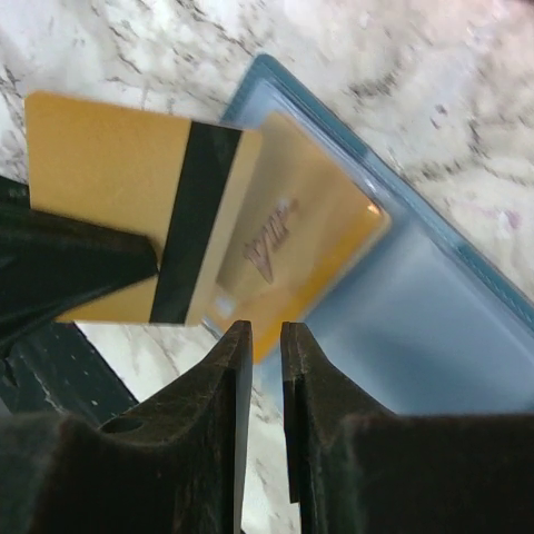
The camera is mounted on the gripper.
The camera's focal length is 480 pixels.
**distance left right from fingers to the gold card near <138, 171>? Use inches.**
left 1.2

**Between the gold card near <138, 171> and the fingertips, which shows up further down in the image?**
the fingertips

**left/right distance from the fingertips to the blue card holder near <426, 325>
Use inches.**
right 2.0

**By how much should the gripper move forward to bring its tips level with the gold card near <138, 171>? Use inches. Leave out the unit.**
0.6

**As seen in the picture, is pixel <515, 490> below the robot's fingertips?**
yes

